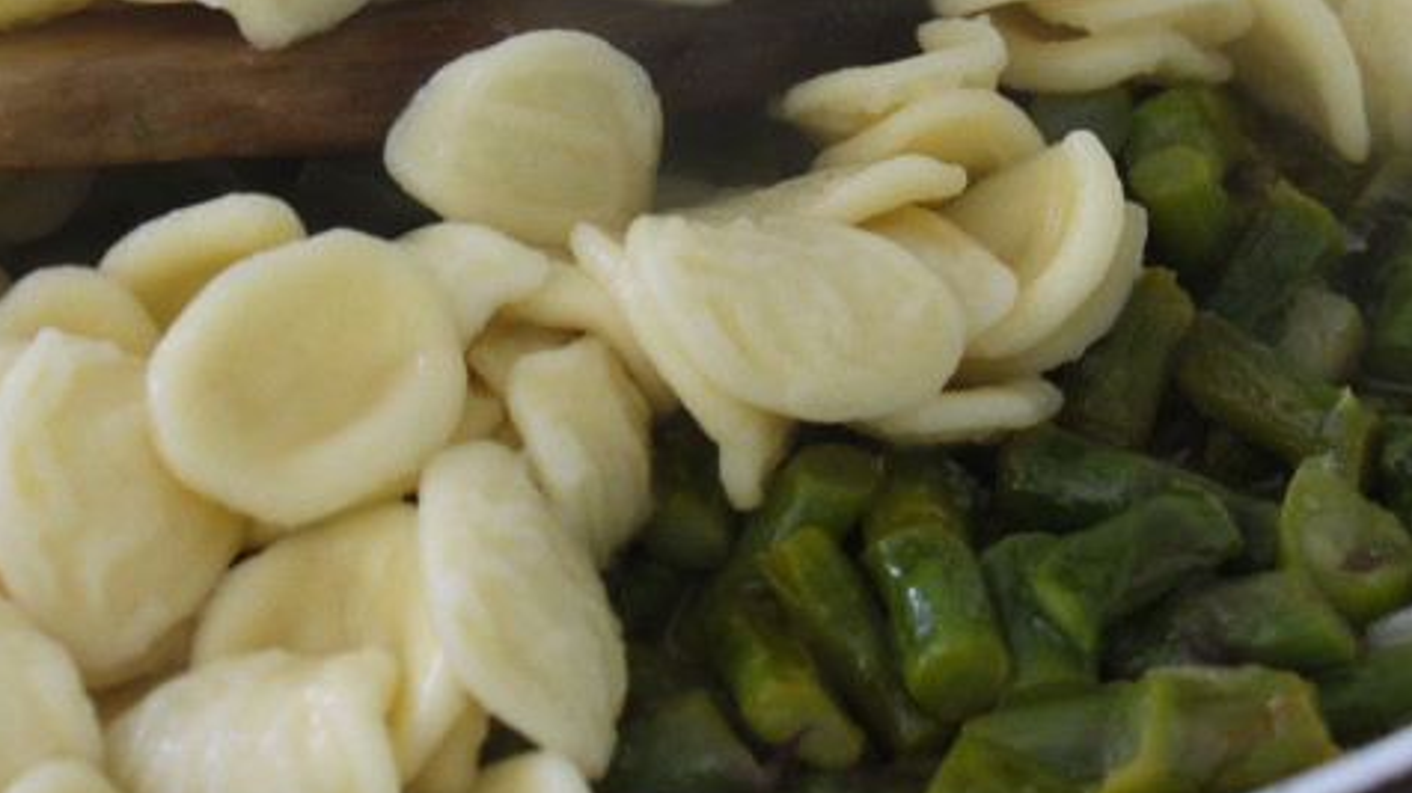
Along the camera's viewing axis, the pale yellow pasta located at 792,313 is 23.8 centimetres out.
Along the camera's viewing axis, the pasta shell located at 521,604 is 22.3 centimetres out.
Along the camera's viewing axis, the point at 729,322 is 23.7 centimetres out.
Along the camera's viewing axis, the green asparagus piece located at 1166,732 is 22.1 centimetres out.
Along the camera's viewing axis, the point at 518,414 is 23.7 centimetres out.
Along the camera's viewing axis, the point at 78,375 is 23.3 centimetres out.
Along the camera's viewing axis, the point at 1035,49 is 27.2 centimetres out.
